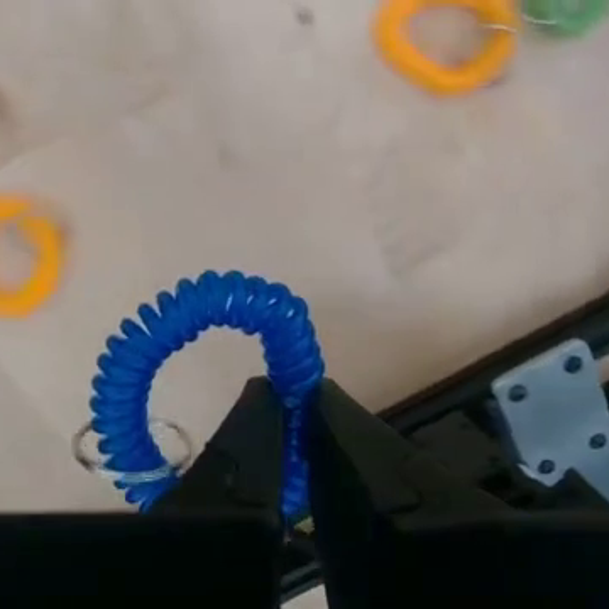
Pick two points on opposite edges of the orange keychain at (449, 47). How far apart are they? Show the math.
Physical size ≈ 5.9 cm
Edge pixels: (379, 47), (515, 47)
Size in the image = 515 − 379 = 136 px
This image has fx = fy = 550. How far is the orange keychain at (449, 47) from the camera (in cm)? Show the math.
Distance from the camera = focal length × physical size / size in the image = 550 × 5.9 / 136 = 23.9 cm
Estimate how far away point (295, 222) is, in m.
0.252
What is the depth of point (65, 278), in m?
0.250
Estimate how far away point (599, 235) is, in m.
0.270
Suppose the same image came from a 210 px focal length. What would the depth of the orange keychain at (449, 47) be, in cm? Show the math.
Distance from the camera = focal length × physical size / size in the image = 210 × 5.9 / 136 = 9.1 cm
